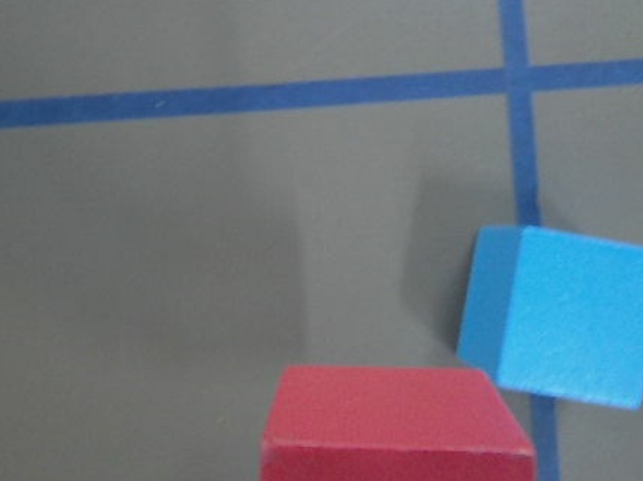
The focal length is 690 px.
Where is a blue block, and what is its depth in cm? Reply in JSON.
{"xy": [559, 322], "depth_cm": 21.7}
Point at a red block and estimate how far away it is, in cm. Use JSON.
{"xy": [392, 463], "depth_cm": 12.6}
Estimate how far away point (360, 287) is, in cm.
26.2
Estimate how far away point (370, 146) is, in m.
0.264
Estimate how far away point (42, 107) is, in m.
0.255
